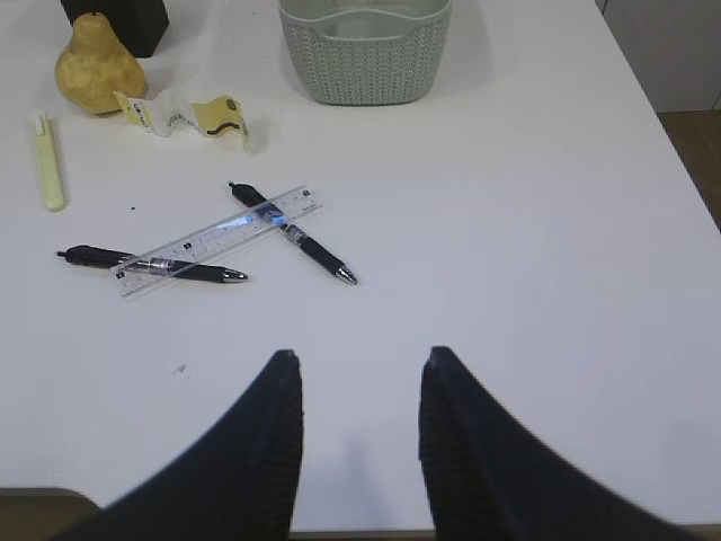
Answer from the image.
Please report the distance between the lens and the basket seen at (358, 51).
About 46.4 centimetres.

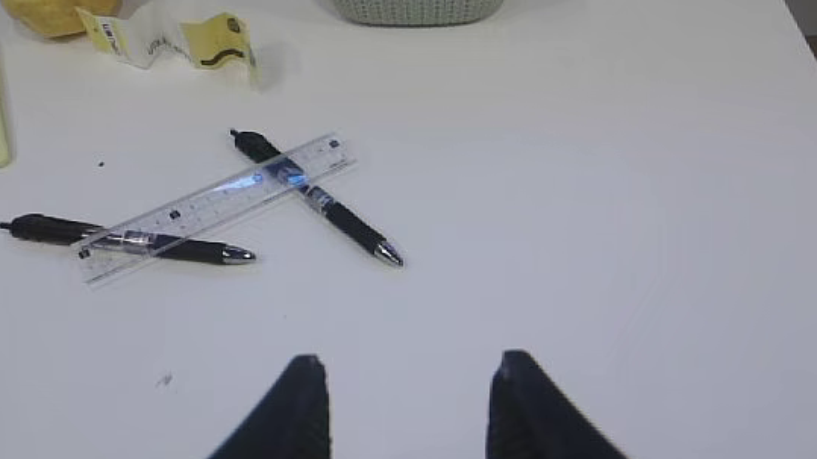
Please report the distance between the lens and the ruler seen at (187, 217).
About 40.9 centimetres.

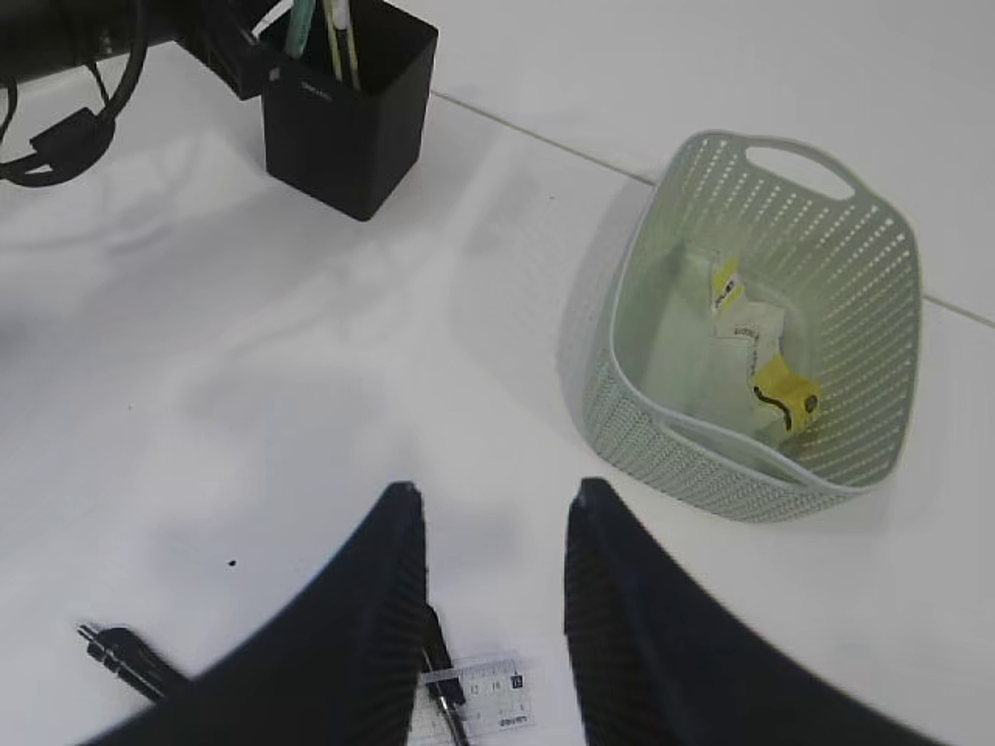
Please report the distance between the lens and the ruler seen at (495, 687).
About 34.6 centimetres.

